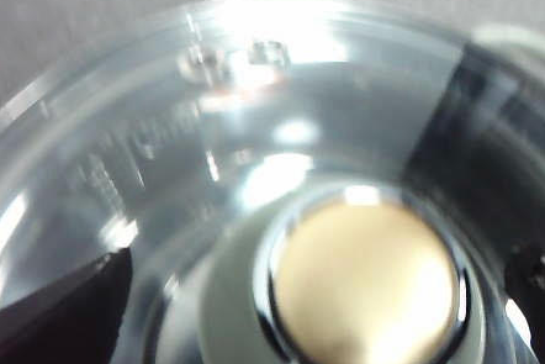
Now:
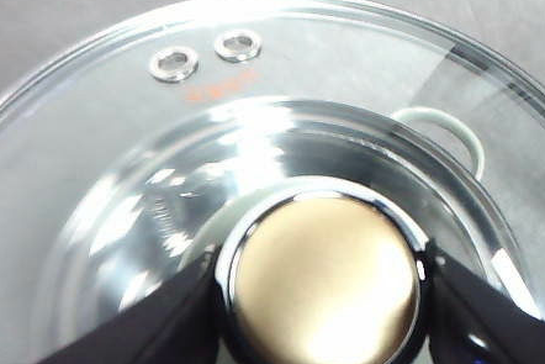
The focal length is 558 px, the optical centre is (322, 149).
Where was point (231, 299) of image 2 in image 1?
moved
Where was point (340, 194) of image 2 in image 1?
moved
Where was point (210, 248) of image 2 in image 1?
moved
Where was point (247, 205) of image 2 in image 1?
moved
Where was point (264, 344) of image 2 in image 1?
moved
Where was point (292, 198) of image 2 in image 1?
moved
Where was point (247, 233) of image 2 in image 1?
moved
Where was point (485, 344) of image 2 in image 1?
on the gripper
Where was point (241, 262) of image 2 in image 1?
moved
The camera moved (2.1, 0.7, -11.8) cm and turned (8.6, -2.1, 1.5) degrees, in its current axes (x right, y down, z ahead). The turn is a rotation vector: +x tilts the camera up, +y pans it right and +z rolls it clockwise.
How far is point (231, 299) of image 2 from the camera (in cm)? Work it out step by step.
Match in image 1: it moved, so can't triangulate
Depth ≈ 10.6 cm
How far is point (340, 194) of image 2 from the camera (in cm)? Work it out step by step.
Match in image 1: it moved, so can't triangulate
Depth ≈ 11.5 cm
